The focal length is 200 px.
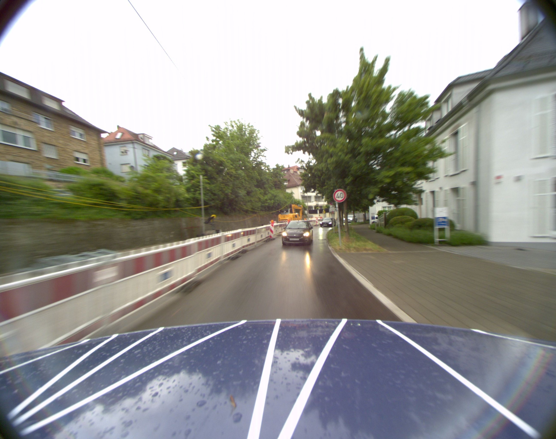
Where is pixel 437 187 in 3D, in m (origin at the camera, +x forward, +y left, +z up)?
(13.15, -10.65, 2.29)

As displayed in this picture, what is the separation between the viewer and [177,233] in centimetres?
1606

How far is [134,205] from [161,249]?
130 inches

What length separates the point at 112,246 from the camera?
10.9 metres

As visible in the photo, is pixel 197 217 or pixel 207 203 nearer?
pixel 197 217

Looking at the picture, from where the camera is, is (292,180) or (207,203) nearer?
(207,203)

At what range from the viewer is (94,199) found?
10837 millimetres

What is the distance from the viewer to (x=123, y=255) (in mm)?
11247

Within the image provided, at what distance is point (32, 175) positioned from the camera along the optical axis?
1653 centimetres

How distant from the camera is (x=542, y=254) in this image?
711 centimetres

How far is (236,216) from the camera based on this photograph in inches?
1027

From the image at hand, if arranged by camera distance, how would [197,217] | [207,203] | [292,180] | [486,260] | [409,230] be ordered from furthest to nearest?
[292,180] → [207,203] → [197,217] → [409,230] → [486,260]

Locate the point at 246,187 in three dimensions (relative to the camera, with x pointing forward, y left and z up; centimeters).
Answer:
(2759, 464, 490)

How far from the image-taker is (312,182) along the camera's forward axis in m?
16.0

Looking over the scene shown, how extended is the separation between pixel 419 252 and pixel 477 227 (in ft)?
10.4

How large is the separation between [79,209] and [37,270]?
3779 millimetres

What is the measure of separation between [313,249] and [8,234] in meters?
12.2

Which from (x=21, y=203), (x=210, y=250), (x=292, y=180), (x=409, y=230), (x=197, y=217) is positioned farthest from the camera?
(x=292, y=180)

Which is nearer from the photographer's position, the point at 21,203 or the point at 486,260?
the point at 486,260

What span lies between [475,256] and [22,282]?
1584cm

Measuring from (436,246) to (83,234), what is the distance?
1681 centimetres

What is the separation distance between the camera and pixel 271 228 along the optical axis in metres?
14.3

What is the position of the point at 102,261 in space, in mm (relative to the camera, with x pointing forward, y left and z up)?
(8932, 8069, -1835)
